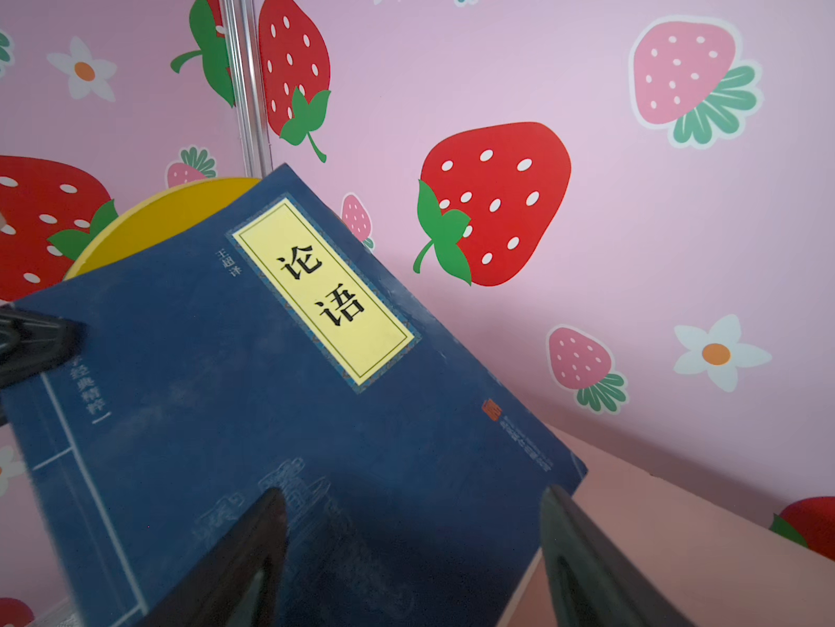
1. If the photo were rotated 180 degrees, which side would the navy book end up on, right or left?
Right.
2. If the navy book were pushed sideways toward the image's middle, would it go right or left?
Right.
